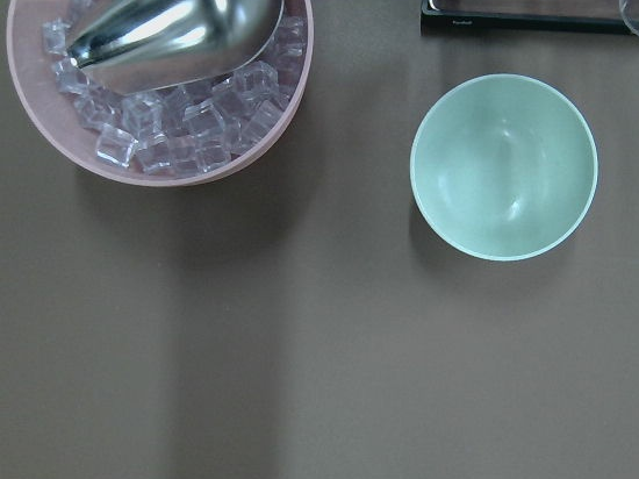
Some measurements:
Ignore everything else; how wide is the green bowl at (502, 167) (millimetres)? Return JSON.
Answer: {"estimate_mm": 136}
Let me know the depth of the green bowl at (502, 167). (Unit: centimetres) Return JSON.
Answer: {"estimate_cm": 43.6}
